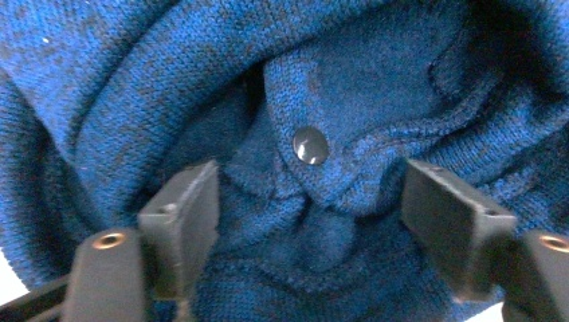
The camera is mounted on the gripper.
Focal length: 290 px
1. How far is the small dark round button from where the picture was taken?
approx. 96 mm
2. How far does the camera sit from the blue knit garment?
approx. 79 mm
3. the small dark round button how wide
approx. 11 mm
